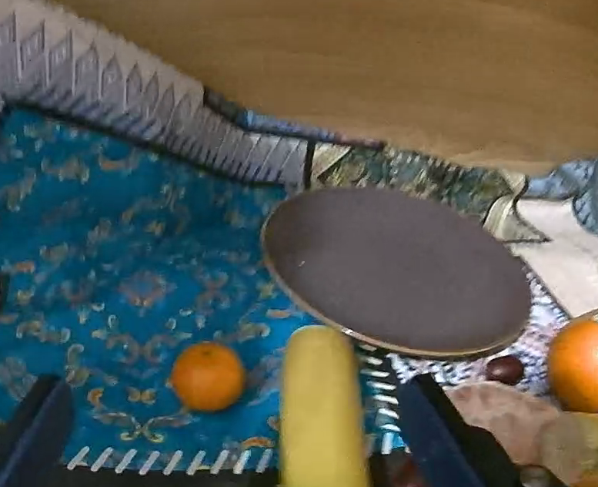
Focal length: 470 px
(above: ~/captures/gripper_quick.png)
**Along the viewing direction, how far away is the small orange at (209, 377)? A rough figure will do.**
approx. 207 mm

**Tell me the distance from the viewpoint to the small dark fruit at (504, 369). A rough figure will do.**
approx. 249 mm

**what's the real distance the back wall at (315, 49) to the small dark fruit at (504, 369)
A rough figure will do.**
approx. 292 mm

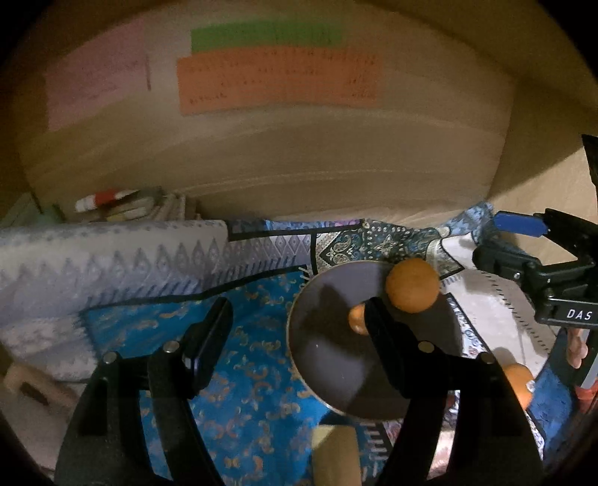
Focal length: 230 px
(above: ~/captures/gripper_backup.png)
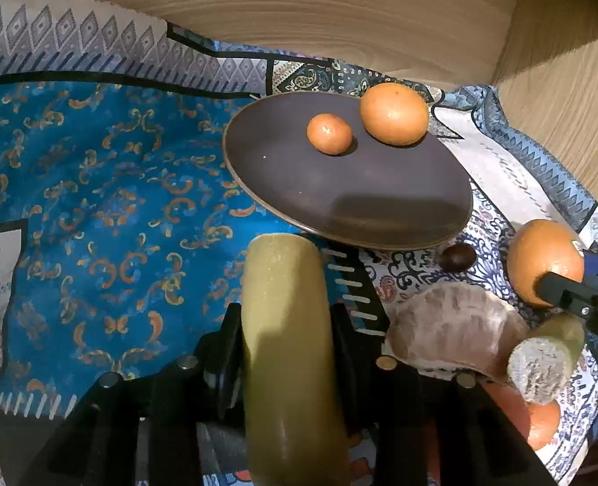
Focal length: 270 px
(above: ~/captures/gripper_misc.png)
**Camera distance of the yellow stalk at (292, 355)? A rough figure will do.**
approx. 83 mm

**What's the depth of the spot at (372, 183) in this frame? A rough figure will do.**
approx. 188 mm

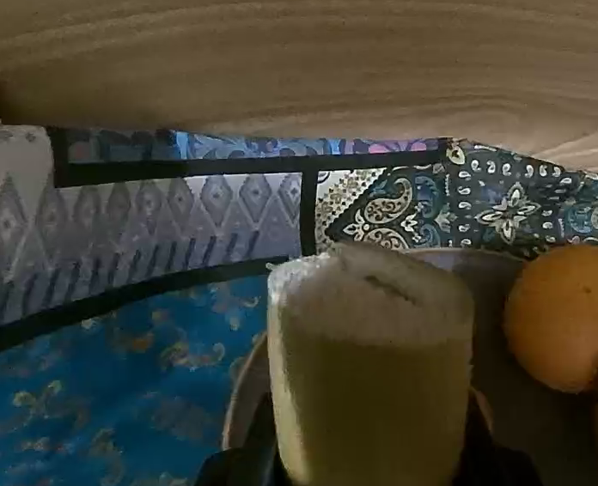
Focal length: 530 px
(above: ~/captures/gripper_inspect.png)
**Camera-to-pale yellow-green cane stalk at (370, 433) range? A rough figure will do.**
approx. 75 mm

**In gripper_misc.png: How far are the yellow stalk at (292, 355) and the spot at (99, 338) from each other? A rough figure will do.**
approx. 99 mm

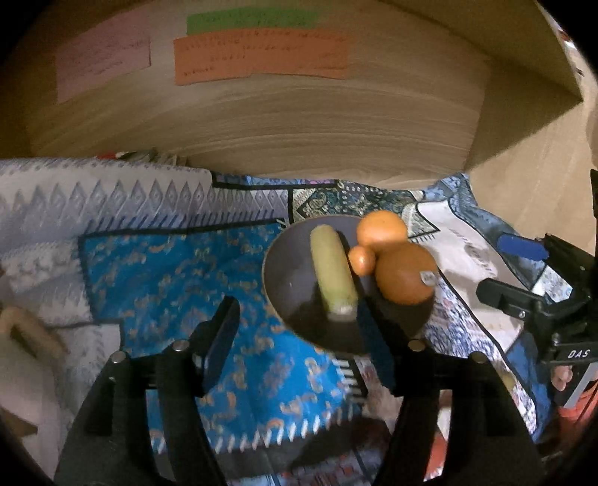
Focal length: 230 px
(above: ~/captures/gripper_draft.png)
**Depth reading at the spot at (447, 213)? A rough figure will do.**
approx. 386 mm

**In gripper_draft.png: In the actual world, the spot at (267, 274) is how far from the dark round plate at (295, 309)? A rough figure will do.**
approx. 46 mm

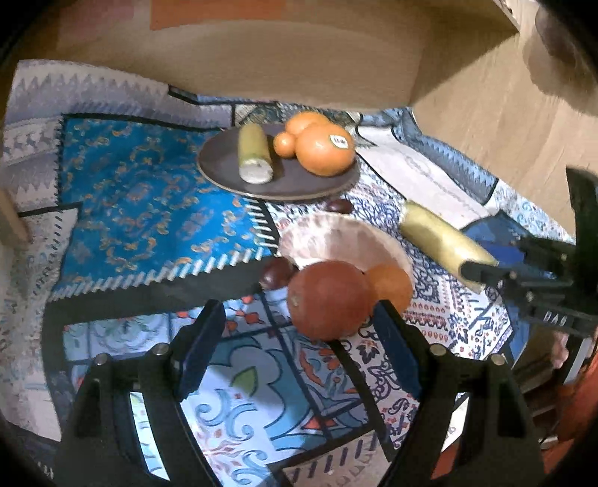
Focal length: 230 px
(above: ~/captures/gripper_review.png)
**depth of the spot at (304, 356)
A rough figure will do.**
approx. 125 mm

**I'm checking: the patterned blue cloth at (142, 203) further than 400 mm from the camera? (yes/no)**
no

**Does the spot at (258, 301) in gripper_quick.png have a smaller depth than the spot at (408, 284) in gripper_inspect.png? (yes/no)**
no

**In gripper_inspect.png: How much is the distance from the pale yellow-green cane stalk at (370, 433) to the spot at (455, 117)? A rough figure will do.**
approx. 216 mm

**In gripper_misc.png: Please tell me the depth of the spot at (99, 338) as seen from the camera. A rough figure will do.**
approx. 101 mm

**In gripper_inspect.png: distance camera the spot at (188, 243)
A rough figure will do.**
approx. 219 mm

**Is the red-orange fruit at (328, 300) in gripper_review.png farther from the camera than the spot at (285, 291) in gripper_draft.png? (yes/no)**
no

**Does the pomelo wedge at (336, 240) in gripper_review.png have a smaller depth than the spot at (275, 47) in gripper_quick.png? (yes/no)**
yes

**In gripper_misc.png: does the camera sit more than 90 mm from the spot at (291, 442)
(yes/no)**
no

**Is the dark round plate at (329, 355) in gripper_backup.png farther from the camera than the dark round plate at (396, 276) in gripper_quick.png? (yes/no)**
no

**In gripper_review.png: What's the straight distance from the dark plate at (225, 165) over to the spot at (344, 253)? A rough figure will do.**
approx. 177 mm

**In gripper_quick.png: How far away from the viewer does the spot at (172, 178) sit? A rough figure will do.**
approx. 306 mm

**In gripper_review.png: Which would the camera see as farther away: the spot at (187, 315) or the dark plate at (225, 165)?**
the dark plate at (225, 165)

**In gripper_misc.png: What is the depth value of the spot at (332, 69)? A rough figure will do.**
approx. 270 mm

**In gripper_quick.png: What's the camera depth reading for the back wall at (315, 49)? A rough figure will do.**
approx. 384 mm

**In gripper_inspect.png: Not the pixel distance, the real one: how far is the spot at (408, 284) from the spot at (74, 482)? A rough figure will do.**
approx. 153 mm

